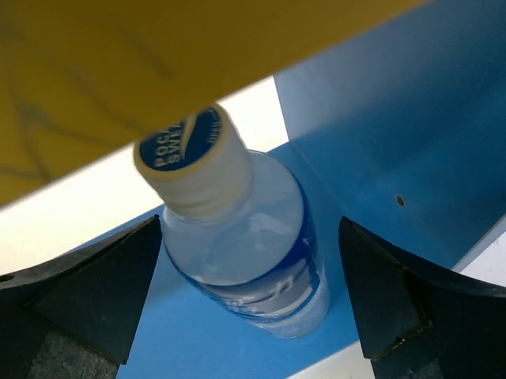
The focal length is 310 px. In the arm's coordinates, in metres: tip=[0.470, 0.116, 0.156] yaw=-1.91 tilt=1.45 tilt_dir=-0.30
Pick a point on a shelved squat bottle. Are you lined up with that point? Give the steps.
Shelved squat bottle: at (239, 237)
Where the gripper would land if lowered straight down: (248, 226)
Gap right in the picture ≈ 0.006 m (as if seen from straight overhead; perspective puts the point's pixel left of the landing spot)
Gap up in the picture ≈ -0.018 m
Picture right, in the arm's axes = (cos(yaw), sin(yaw)) = (cos(-1.91), sin(-1.91)) = (-0.333, -0.943)
Picture up, in the arm's axes = (-sin(yaw), cos(yaw)) = (0.943, -0.333)
Move = gap right * picture right + gap up * picture up = 0.006 * (-0.333, -0.943) + (-0.018) * (0.943, -0.333) = (-0.019, 0.000) m
Target = tip + move = (0.470, 0.116) + (-0.019, 0.000) = (0.451, 0.116) m
Length of the move = sqrt((-0.019)^2 + 0.000^2) = 0.019 m
Lined up (within 0.02 m)? 0.019 < 0.02, so yes
